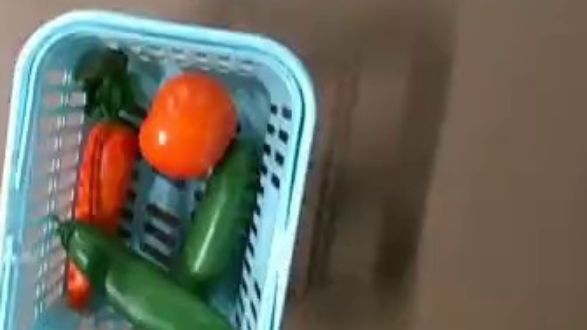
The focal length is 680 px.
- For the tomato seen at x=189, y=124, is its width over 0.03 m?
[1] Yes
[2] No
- 1
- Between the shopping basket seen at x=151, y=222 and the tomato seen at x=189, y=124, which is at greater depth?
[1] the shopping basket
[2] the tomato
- 1
